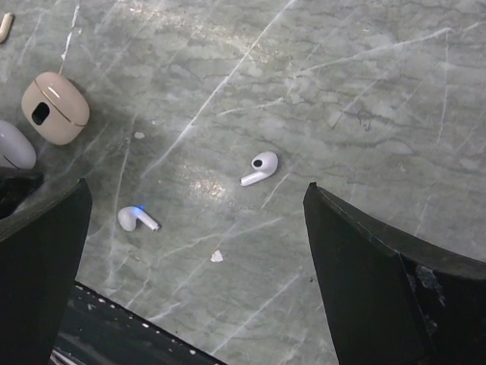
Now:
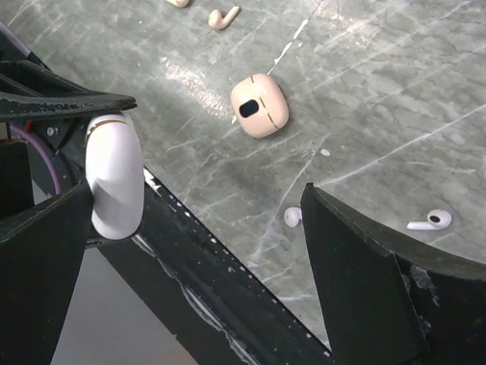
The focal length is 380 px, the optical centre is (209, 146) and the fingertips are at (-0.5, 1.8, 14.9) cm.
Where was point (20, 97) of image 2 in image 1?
out of view
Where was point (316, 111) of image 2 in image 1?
[116, 94]
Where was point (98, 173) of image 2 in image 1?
out of view
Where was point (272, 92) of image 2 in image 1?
[64, 90]
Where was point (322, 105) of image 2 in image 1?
[120, 85]
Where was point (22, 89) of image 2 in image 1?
out of view
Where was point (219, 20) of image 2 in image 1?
out of view
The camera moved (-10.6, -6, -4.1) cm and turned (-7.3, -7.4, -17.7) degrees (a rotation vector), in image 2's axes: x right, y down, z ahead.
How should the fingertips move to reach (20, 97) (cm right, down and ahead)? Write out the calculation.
In image 1: out of view, so can't triangulate
Depth ~ 15.3 cm
Right of the camera = (x - centre x) * depth / focal length = (20 - 209) * 15.3 / 380 = -7.6 cm
Down from the camera = (y - centre y) * depth / focal length = (97 - 146) * 15.3 / 380 = -2.0 cm
From the fingertips = (right, down, depth) - fingertips = (-7.6, -2.0, 15.3) - (-0.5, 1.8, 14.9) = (-7.1, -3.8, 0.4) cm
Between the fingers? no
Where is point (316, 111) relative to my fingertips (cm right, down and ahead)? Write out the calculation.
In image 1: (116, 94)
Lens distortion: small
Corrected for the turn = (116, 94) rotated by (7.3, 7.4, 17.7) degrees = (192, 27)
Parallax in x = 192 - 316 = -124 px
Pixels from centre = 192 - 209 = -17 px
Depth = (focal length * move right - pixels from centre * move ahead) / parallax = (380 * (-10.6) - (-17) * (-4.1)) / (-124) = (-4028 - 69.7) / (-124) = -4097.7 / (-124) = 33.0 cm
Right of the camera = (x - centre x) * depth / focal length = (316 - 209) * 33.0 / 380 = 9.3 cm
Down from the camera = (y - centre y) * depth / focal length = (111 - 146) * 33.0 / 380 = -3.0 cm
From the fingertips = (right, down, depth) - fingertips = (9.3, -3.0, 33.0) - (-0.5, 1.8, 14.9) = (9.8, -4.8, 18.1) cm
Between the fingers? no
